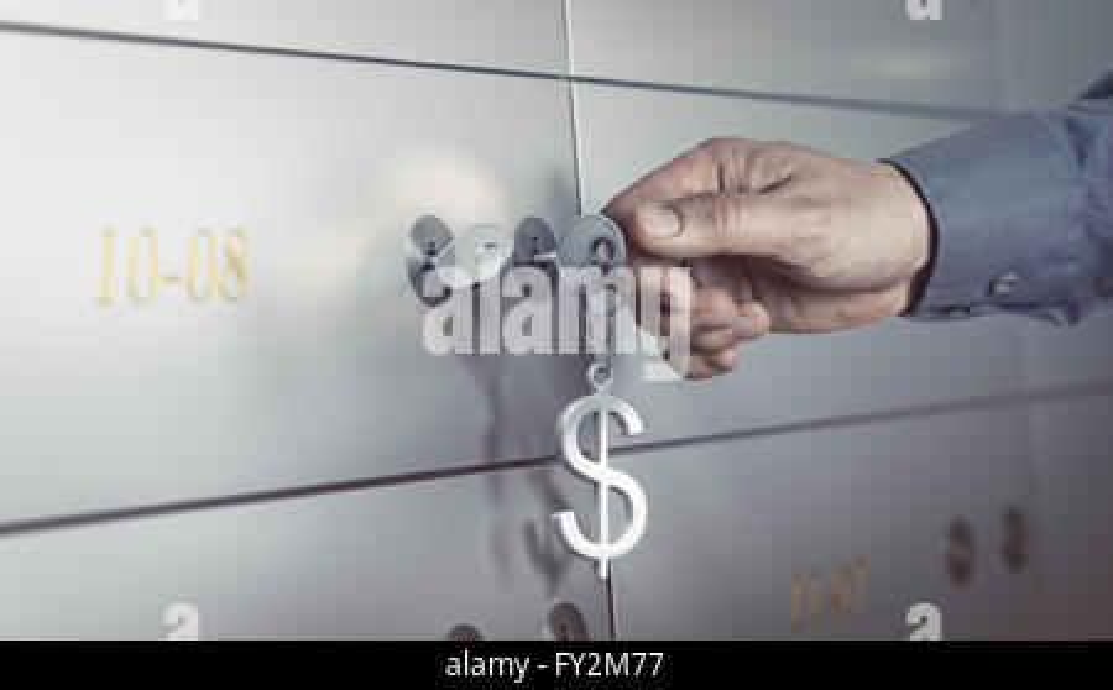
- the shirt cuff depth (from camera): 652 mm
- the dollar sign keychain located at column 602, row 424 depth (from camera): 599 mm
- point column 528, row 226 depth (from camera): 625 mm
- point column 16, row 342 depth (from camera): 535 mm
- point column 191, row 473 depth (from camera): 562 mm
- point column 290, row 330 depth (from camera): 581 mm
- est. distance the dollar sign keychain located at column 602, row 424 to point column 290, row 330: 118 mm
